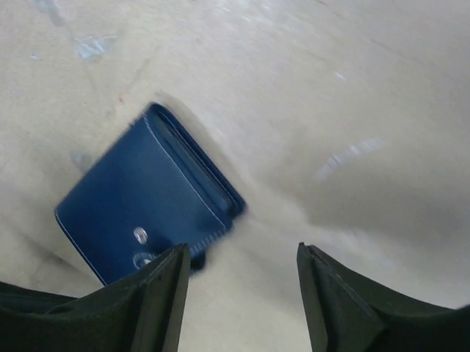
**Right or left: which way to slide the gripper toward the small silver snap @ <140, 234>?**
left

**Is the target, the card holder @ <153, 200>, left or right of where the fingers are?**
left

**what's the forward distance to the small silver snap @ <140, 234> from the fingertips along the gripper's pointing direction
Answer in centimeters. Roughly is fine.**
3

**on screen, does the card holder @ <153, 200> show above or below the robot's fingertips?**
above

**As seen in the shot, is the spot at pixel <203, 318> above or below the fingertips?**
below

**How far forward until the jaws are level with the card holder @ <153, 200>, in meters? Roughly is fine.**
0.04

